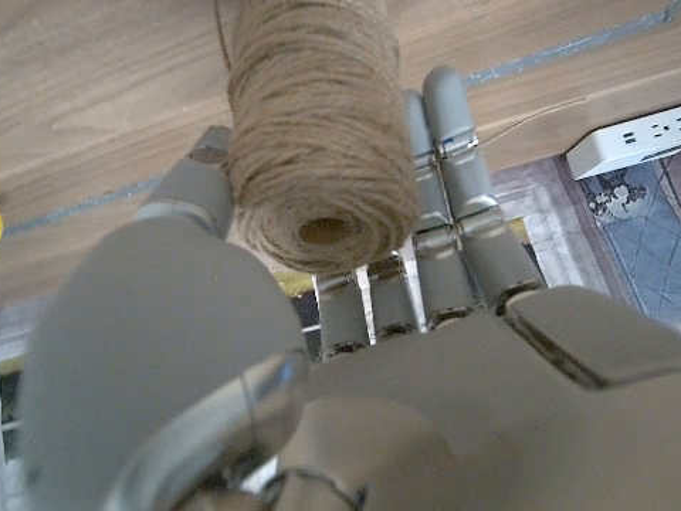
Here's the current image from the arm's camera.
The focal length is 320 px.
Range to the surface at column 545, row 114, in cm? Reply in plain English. Looking through the camera, the surface at column 545, row 114 is about 37.2 centimeters away.
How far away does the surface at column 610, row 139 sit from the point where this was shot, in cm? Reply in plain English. In this image, the depth of the surface at column 610, row 139 is roughly 44.1 centimeters.
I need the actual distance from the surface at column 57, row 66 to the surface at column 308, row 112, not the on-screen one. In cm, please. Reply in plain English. Measured in 3D, the distance from the surface at column 57, row 66 to the surface at column 308, row 112 is 18.9 centimeters.
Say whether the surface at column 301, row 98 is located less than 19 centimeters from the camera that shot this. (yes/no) yes
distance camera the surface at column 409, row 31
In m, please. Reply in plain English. The surface at column 409, row 31 appears at a camera distance of 0.216 meters.
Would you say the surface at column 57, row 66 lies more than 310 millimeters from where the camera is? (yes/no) no
